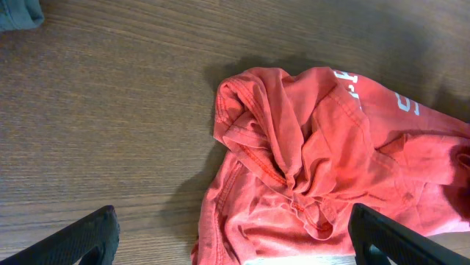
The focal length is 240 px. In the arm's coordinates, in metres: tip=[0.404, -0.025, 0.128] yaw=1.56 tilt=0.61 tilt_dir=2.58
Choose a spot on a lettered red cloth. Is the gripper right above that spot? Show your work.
Lettered red cloth: at (336, 144)
Going straight down, the gripper lands at: (183, 176)
Gap right in the picture ≈ 0.148 m
Gap up in the picture ≈ 0.032 m
Picture right, in the arm's axes = (cos(yaw), sin(yaw)) = (cos(1.56), sin(1.56)) = (0.011, 1.000)
Picture up, in the arm's axes = (-sin(yaw), cos(yaw)) = (-1.000, 0.011)
Move = gap right · picture right + gap up · picture up = 0.148 · (0.011, 1.000) + 0.032 · (-1.000, 0.011) = (-0.030, 0.148) m
Target = tip + move = (0.404, -0.025) + (-0.030, 0.148) = (0.374, 0.123) m
Length of the move = √((-0.030)² + 0.148²) = 0.151 m
Lined up (within 0.02 m)? 0.151 ≥ 0.02, so no
